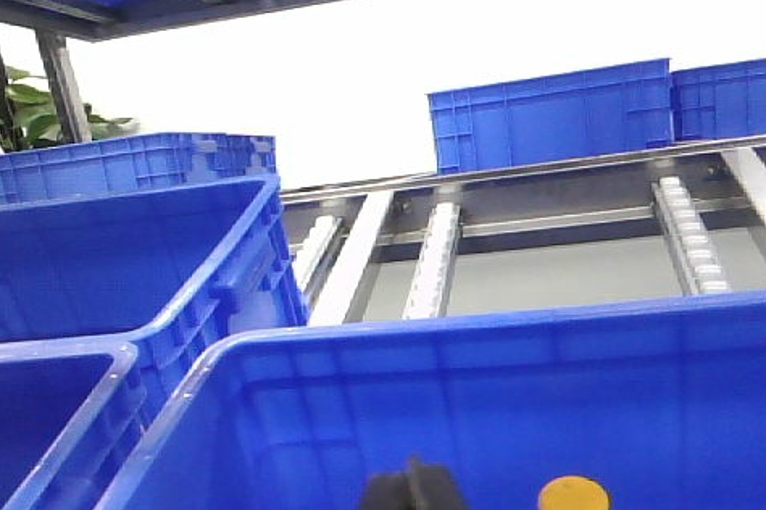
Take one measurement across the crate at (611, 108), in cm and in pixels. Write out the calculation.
Actual size ≈ 41.9 cm
Edges: (435, 133), (670, 101)
Size in pixels = √((670 − 435)² + (133 − 101)²) = 237 px
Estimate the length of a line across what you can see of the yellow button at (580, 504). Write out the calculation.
Actual size ≈ 3.7 cm
Edges: (539, 504), (608, 504)
Size in pixels = 608 − 539 = 69 px
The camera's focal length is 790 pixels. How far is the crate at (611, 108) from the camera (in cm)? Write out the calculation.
Distance = focal length × actual size ÷ size in pixels = 790 × 41.9 ÷ 237 = 139.7 cm
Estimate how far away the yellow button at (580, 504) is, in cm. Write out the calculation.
Distance = focal length × actual size ÷ size in pixels = 790 × 3.7 ÷ 69 = 42.4 cm
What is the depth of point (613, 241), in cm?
109.3
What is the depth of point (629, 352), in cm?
45.9
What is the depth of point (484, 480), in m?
0.521
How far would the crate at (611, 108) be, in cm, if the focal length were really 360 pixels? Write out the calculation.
Distance = focal length × actual size ÷ size in pixels = 360 × 41.9 ÷ 237 = 63.6 cm
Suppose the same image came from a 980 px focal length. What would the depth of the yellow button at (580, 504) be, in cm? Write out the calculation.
Distance = focal length × actual size ÷ size in pixels = 980 × 3.7 ÷ 69 = 52.6 cm
